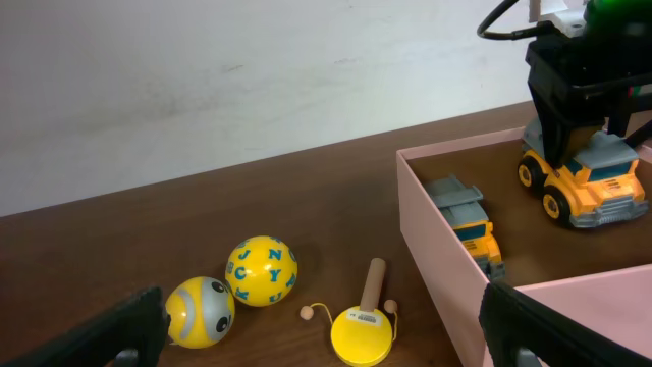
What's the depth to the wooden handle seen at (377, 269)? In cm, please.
31.3 cm

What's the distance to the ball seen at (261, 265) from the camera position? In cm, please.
28.1 cm

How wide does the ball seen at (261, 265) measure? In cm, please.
6.1 cm

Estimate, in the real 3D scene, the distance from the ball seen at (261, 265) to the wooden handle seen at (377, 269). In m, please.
0.109 m

